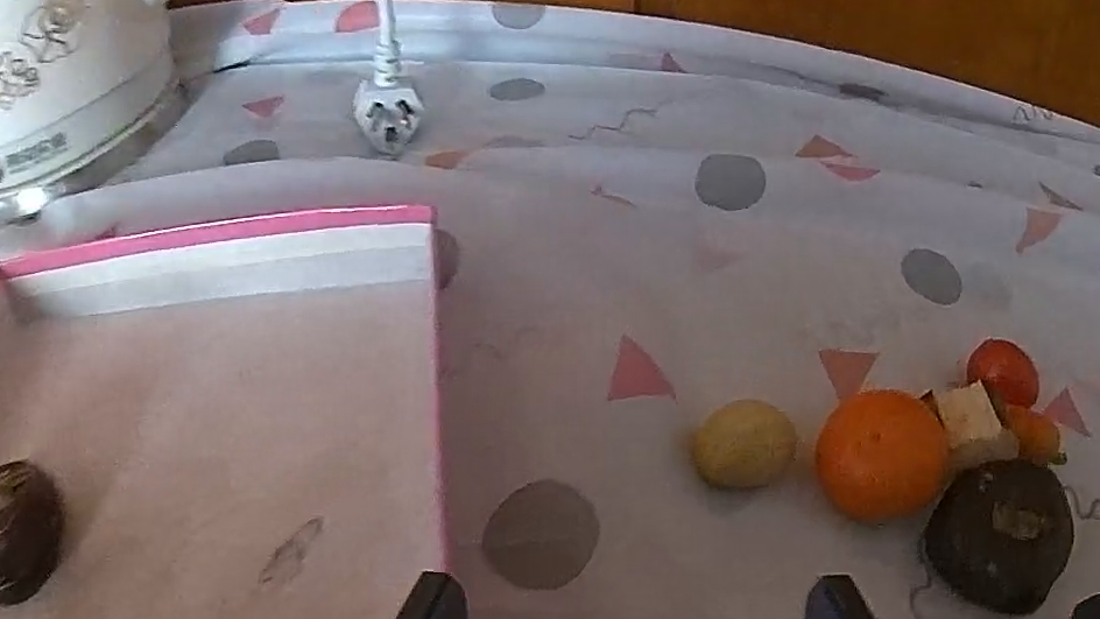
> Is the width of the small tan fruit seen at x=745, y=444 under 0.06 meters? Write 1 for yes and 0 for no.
1
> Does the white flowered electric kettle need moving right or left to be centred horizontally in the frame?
right
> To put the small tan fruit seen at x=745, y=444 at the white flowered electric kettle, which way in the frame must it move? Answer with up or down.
up
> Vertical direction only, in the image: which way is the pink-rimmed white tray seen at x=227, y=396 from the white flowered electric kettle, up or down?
down
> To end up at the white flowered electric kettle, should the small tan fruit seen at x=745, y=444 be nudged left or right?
left
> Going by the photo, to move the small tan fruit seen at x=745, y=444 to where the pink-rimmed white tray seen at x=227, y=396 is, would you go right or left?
left
